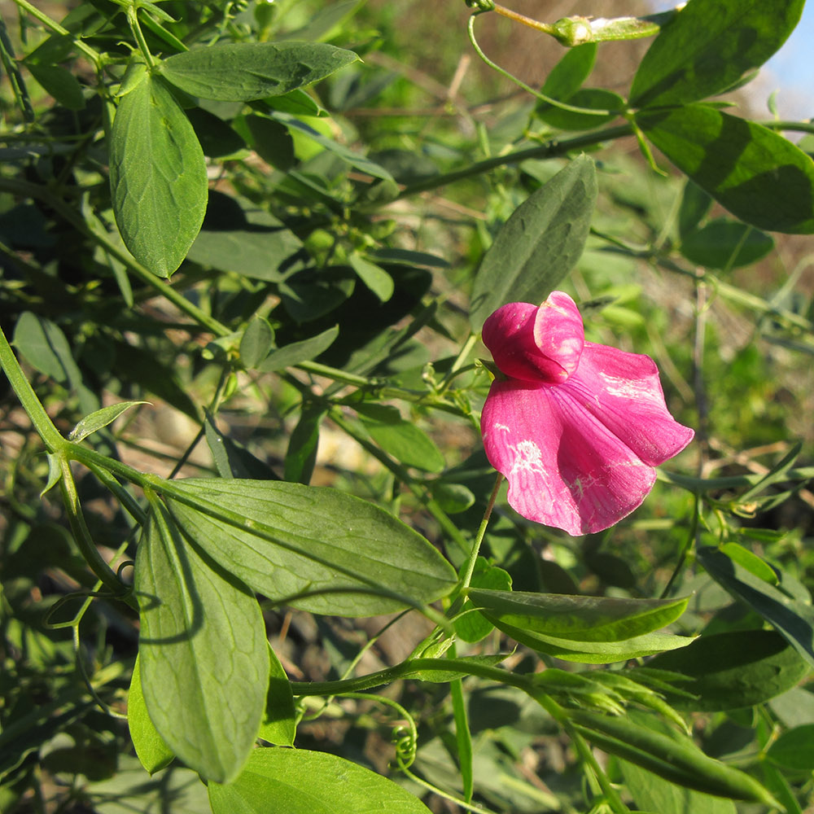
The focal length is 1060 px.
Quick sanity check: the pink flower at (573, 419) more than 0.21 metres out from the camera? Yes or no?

No

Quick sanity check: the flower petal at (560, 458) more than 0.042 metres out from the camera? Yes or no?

Yes

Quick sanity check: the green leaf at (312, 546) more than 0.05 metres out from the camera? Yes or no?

Yes

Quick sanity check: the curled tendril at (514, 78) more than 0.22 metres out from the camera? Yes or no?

No

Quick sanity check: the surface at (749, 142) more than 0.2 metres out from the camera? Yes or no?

No

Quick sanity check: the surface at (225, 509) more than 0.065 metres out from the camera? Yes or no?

Yes

